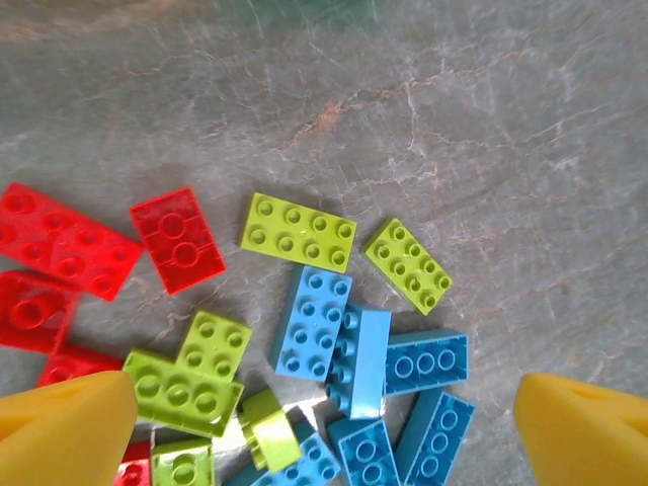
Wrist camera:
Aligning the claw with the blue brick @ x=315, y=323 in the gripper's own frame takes 5 mm left and 70 mm down.
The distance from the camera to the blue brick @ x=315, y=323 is 230 mm.
